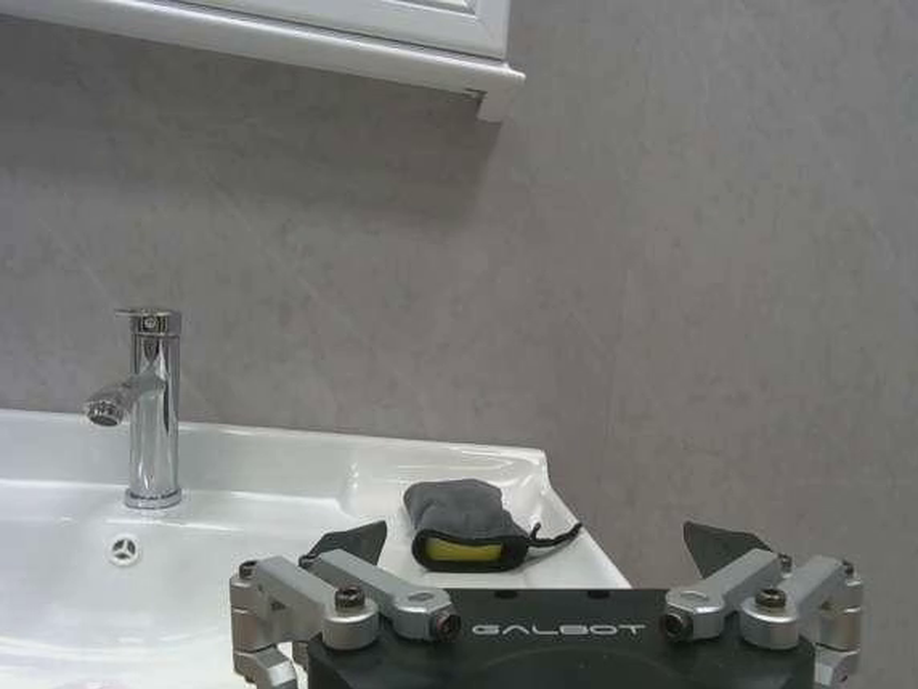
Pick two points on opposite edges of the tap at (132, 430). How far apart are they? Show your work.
Physical size ≈ 19.3 cm
Edge pixels: (132, 309), (132, 506)
Apparent size = 506 − 309 = 197 px
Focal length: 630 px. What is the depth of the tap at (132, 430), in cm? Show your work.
Depth = focal length × physical size ÷ apparent size = 630 × 19.3 ÷ 197 = 61.7 cm
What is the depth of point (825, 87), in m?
0.76
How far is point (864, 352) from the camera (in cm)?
81.1
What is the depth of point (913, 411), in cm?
83.3
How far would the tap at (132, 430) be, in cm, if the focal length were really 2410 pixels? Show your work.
Depth = focal length × physical size ÷ apparent size = 2410 × 19.3 ÷ 197 = 236.1 cm
